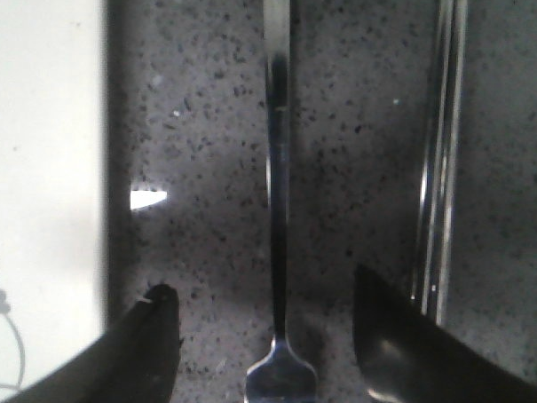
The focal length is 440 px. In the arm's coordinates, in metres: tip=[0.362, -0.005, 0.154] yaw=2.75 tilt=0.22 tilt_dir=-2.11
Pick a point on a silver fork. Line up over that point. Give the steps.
Silver fork: pixel (279, 214)
Spot straight below the gripper: (267, 274)
Error right in the picture ≈ 0.005 m
Error up in the picture ≈ 0.020 m
Picture right, in the arm's axes = (cos(yaw), sin(yaw)) = (cos(2.75), sin(2.75)) = (-0.924, 0.382)
Picture up, in the arm's axes = (-sin(yaw), cos(yaw)) = (-0.382, -0.924)
Move = error right · picture right + error up · picture up = 0.005 · (-0.924, 0.382) + 0.020 · (-0.382, -0.924) = (-0.012, -0.017) m
Goal = tip + move = (0.362, -0.005) + (-0.012, -0.017) = (0.350, -0.022) m
Distance to move = √((-0.012)² + (-0.017)²) = 0.021 m
Lined up to begin with (within 0.02 m)? 0.021 ≥ 0.02, so no
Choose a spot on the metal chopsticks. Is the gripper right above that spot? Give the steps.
Metal chopsticks: pixel (441, 151)
Spot straight below the gripper: (267, 274)
Error right in the picture ≈ 0.059 m
Error up in the picture ≈ 0.040 m
Picture right, in the arm's axes = (cos(yaw), sin(yaw)) = (cos(2.75), sin(2.75)) = (-0.924, 0.382)
Picture up, in the arm's axes = (-sin(yaw), cos(yaw)) = (-0.382, -0.924)
Move = error right · picture right + error up · picture up = 0.059 · (-0.924, 0.382) + 0.040 · (-0.382, -0.924) = (-0.070, -0.014) m
Goal = tip + move = (0.362, -0.005) + (-0.070, -0.014) = (0.292, -0.019) m
Distance to move = √((-0.070)² + (-0.014)²) = 0.071 m
Lined up (within 0.02 m)? 0.071 ≥ 0.02, so no
